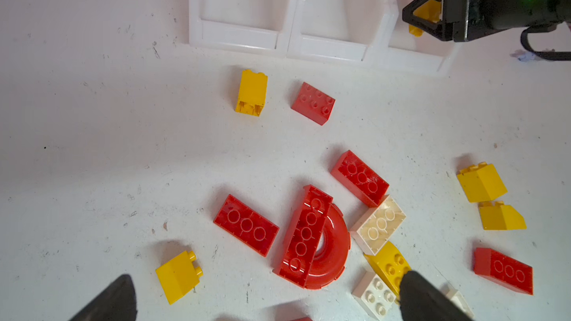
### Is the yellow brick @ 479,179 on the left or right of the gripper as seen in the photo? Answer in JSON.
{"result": "right"}

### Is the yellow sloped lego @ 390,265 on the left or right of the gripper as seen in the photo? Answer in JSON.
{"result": "right"}

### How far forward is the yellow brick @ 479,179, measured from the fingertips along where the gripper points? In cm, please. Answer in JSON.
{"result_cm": 22.9}

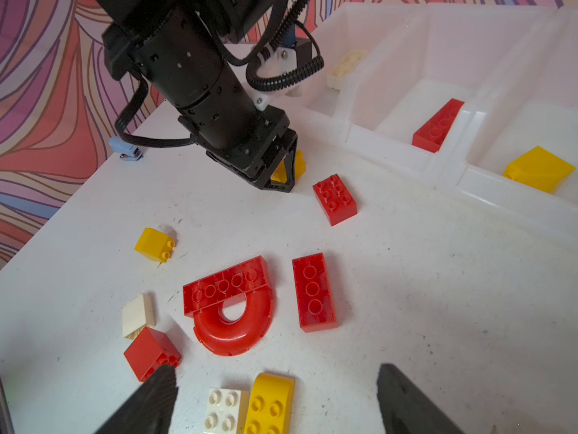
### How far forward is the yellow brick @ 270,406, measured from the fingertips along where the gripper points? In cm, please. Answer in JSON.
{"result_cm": 6.7}

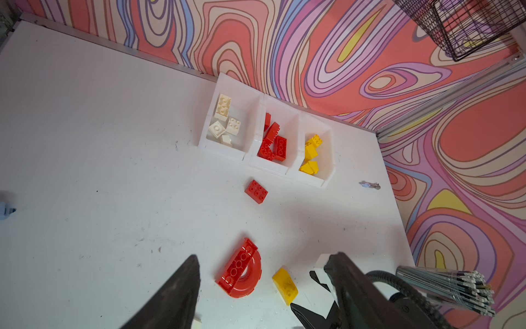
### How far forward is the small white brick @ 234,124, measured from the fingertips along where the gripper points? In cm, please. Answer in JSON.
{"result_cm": 40.9}

